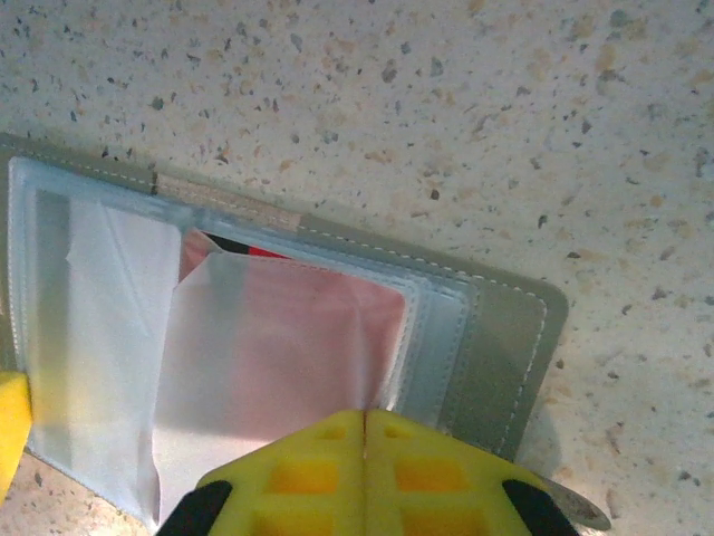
the depth at pixel (432,432) in centimetres? A rough figure will do. Answer in JSON.
Answer:
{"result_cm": 8}
the depth at pixel (51,455) in centimetres? A rough figure will do. Answer in JSON.
Answer:
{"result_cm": 14}
the depth at pixel (319,463) in centimetres? A rough figure will do. Answer in JSON.
Answer:
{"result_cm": 7}
the depth at pixel (465,99) in centimetres? A rough figure will do. Answer in JSON.
Answer:
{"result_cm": 9}
the depth at pixel (668,203) in centimetres? A rough figure will do. Answer in JSON.
Answer:
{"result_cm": 8}
the depth at pixel (388,350) in centimetres? A rough figure will do. Answer in JSON.
Answer:
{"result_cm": 10}
Where along the depth axis is pixel (398,352), counting from the camera in centimetres? A rough figure will do. Answer in JSON.
Answer:
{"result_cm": 10}
